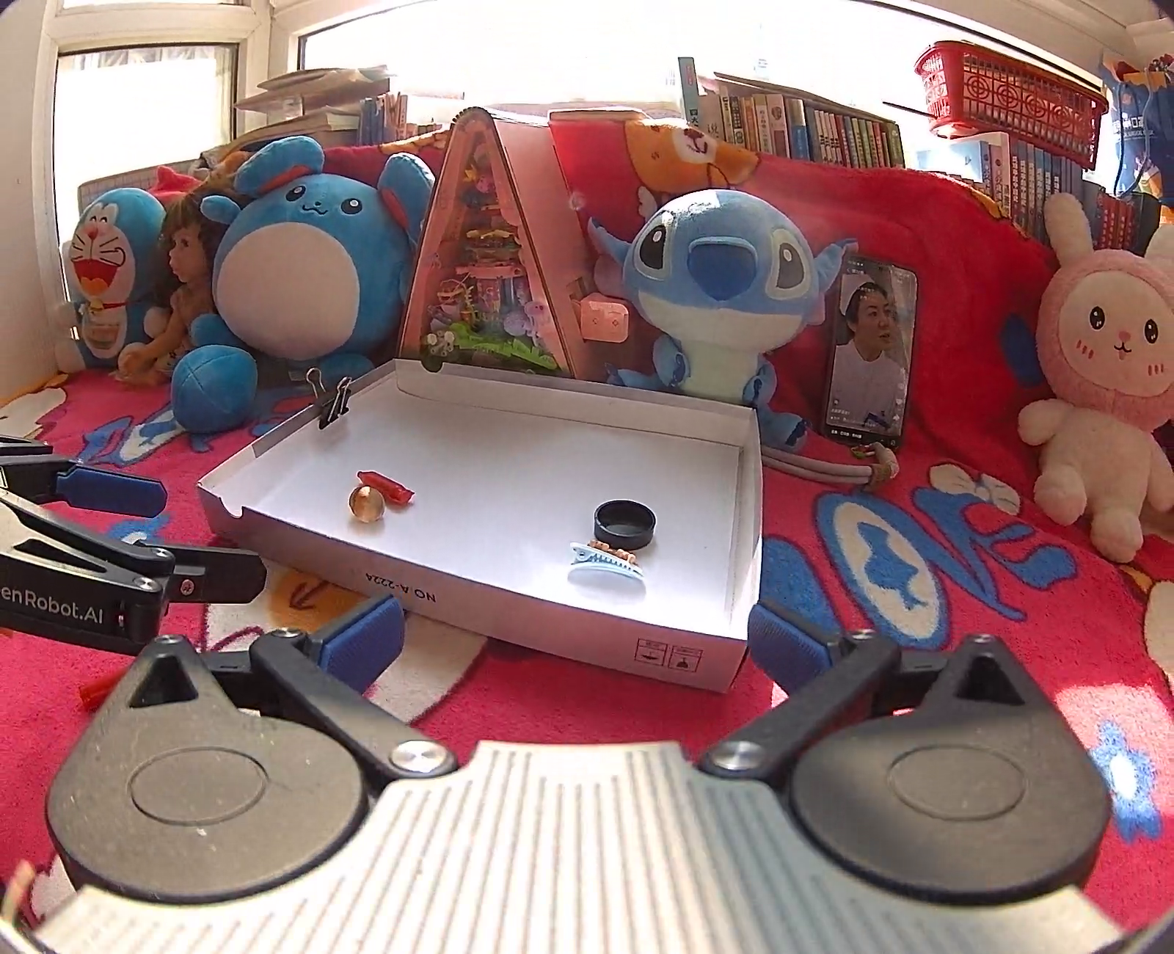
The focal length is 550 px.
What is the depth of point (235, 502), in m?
0.26
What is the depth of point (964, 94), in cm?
33.2
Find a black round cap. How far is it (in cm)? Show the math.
Location: (625, 525)
Opposite edges: (594, 515), (653, 532)
Span in the image = sqrt((653 - 594)**2 + (532 - 515)**2) = 61 px
True span ~ 3.5 cm
Distance from the camera = focal length * true span / span in the image = 550 * 3.5 / 61 = 31.6 cm
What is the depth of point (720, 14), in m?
0.52
